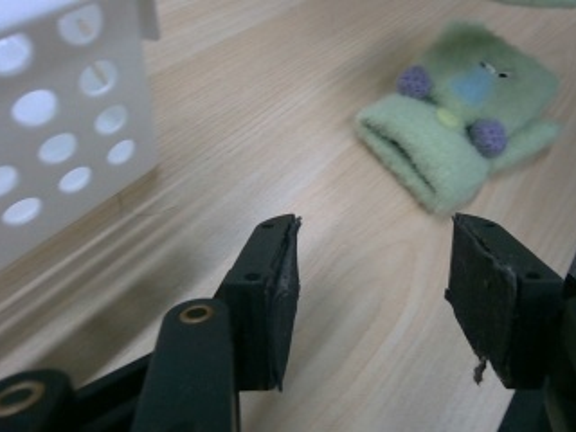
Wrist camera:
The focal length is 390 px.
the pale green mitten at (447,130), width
Approx. 6.4 centimeters.
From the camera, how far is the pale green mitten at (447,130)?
Approx. 16.6 centimeters.
